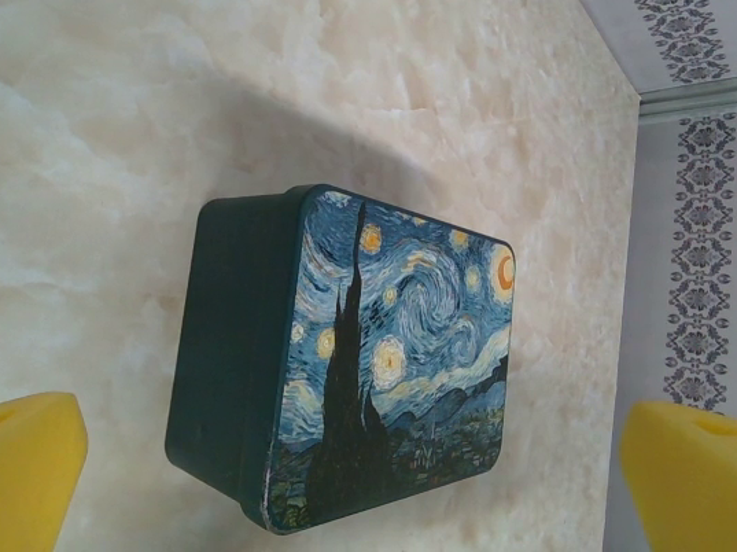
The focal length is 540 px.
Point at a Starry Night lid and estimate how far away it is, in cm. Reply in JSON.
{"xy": [393, 404], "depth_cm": 23.6}
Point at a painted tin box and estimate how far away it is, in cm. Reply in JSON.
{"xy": [338, 390], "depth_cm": 21.2}
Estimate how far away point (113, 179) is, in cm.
22.3
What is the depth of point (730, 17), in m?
0.65
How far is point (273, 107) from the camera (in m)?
0.29
